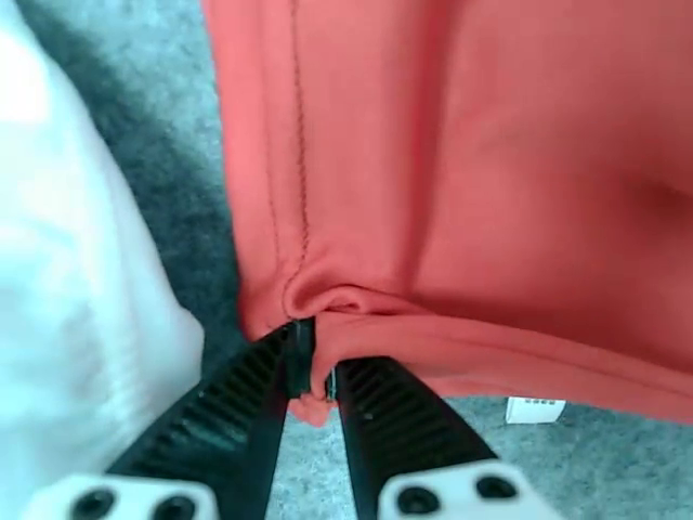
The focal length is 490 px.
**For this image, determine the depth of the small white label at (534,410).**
That's 14.9 cm.

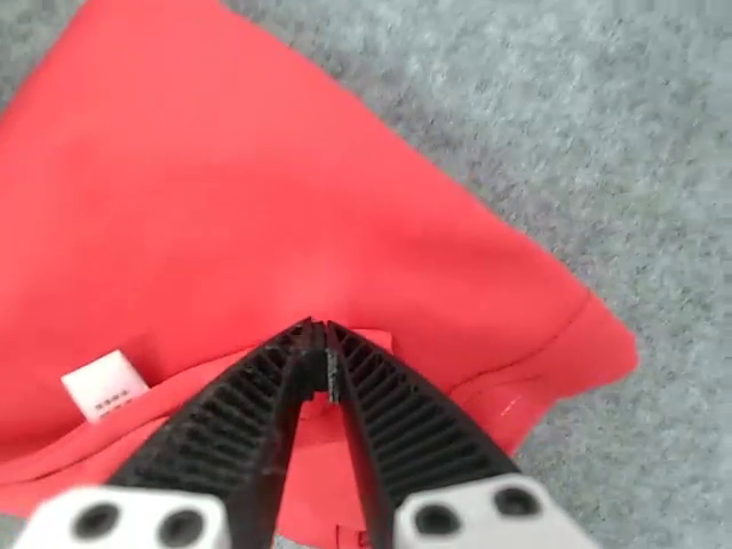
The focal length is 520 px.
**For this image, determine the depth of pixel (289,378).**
That's 11.1 cm.

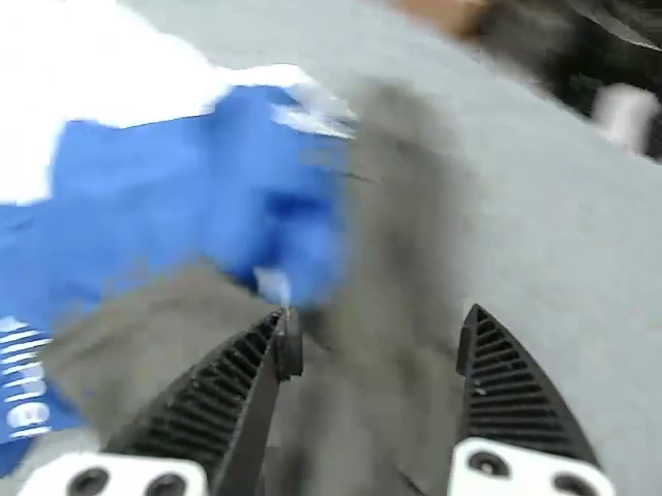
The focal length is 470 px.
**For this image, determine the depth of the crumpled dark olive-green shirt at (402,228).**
That's 34.1 cm.

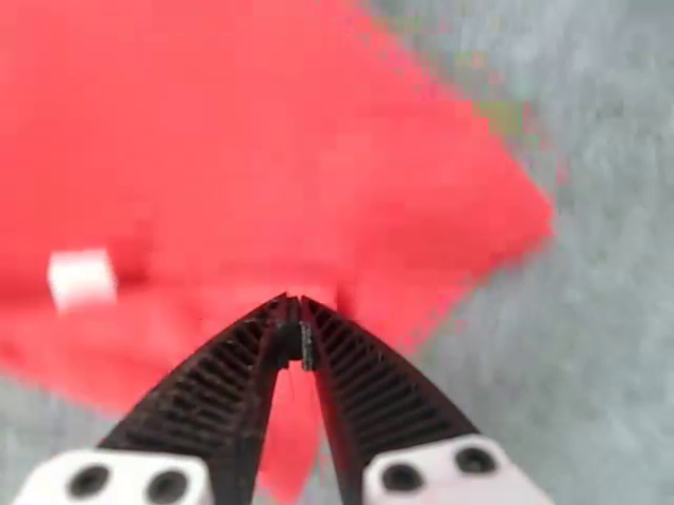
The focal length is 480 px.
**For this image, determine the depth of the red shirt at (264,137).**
That's 16.1 cm.

